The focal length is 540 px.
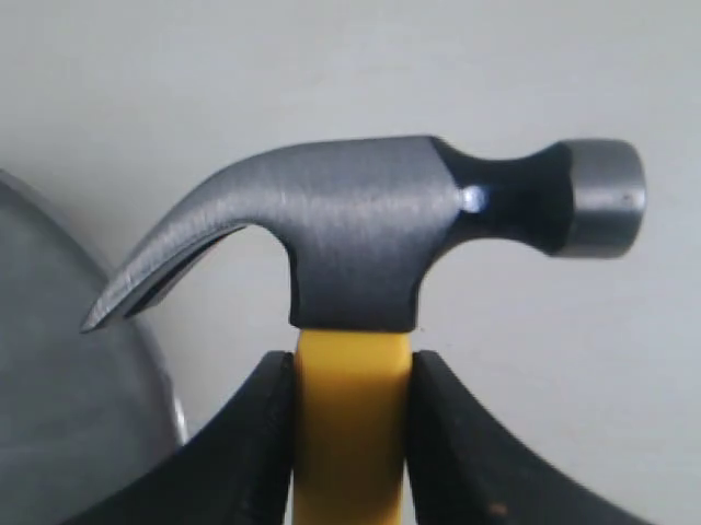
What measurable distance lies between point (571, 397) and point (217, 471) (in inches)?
6.23

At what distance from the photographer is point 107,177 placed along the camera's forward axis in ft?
0.71

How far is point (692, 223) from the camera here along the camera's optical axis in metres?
0.19

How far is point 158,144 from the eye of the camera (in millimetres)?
214

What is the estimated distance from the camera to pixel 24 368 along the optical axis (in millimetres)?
221

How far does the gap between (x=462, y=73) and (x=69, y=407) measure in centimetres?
19.9

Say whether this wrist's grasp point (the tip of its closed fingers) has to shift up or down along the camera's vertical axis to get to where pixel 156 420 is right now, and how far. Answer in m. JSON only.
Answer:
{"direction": "down", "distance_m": 0.035}

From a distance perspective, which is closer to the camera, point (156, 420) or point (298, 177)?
point (298, 177)

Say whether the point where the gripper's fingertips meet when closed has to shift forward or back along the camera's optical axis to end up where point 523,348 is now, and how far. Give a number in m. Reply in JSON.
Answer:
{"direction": "forward", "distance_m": 0.076}

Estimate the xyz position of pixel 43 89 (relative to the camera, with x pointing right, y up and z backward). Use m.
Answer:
(-0.123, 0.062, -0.220)

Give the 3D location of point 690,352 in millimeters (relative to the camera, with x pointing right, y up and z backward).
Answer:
(118, -38, -188)

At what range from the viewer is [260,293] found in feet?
0.69

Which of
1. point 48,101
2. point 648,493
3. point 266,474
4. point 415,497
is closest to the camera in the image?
point 266,474

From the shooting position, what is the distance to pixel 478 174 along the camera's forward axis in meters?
0.09

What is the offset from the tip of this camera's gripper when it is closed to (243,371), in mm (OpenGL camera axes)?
(-41, -19, -92)

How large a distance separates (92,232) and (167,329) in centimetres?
5.0

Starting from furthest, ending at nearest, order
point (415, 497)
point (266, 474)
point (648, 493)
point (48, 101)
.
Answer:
point (48, 101), point (648, 493), point (415, 497), point (266, 474)

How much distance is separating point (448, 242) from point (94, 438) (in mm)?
185

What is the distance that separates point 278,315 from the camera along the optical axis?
0.687ft

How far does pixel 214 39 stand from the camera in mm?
209

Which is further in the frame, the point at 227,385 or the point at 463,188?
the point at 227,385

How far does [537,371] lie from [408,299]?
0.397 feet

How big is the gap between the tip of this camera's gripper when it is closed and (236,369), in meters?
0.10

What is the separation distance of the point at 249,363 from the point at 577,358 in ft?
0.40

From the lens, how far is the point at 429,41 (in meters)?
0.20

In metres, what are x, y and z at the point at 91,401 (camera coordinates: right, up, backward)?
(-0.100, -0.062, -0.212)
